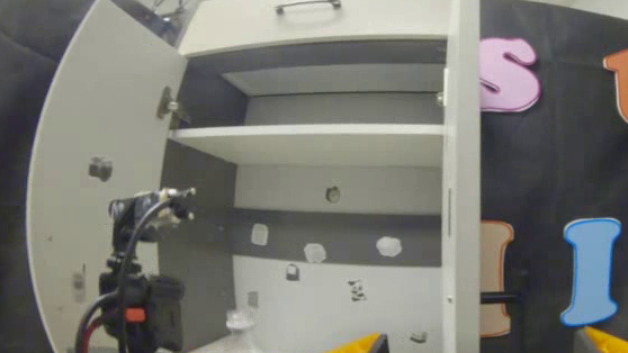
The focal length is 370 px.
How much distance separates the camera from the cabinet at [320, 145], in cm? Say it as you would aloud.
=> Fifty-eight centimetres.
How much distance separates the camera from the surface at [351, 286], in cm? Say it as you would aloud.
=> Seventy-four centimetres.
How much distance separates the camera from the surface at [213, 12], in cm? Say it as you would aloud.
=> Sixty-three centimetres.
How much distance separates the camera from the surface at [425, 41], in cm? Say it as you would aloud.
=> Fifty centimetres.
